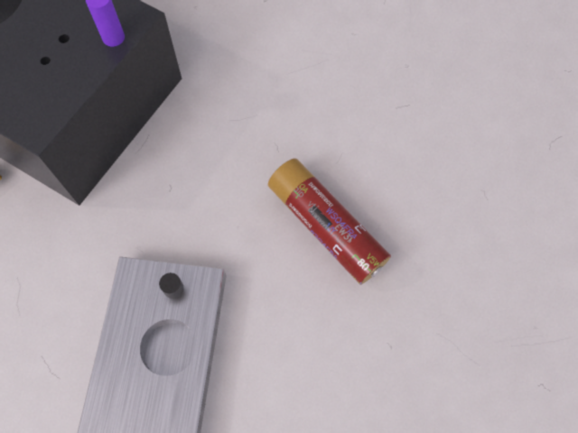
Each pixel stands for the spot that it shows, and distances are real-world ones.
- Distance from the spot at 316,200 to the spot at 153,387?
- approx. 11.5 centimeters
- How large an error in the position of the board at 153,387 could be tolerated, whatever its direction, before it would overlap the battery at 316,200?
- approx. 4.5 centimeters
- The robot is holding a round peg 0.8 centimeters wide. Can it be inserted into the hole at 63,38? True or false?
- false
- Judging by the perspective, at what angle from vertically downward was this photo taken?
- approx. 22 degrees
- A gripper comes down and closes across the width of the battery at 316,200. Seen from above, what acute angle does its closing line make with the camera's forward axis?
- approx. 49 degrees
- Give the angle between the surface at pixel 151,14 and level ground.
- approx. 0 degrees
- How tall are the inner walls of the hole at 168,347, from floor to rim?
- approx. 0.9 centimeters
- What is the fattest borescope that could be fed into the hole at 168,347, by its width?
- approx. 2.6 centimeters
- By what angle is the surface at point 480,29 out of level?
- approx. 0 degrees
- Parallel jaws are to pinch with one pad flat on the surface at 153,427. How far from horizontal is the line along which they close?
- approx. 90 degrees
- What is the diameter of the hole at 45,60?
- approx. 0.5 centimeters
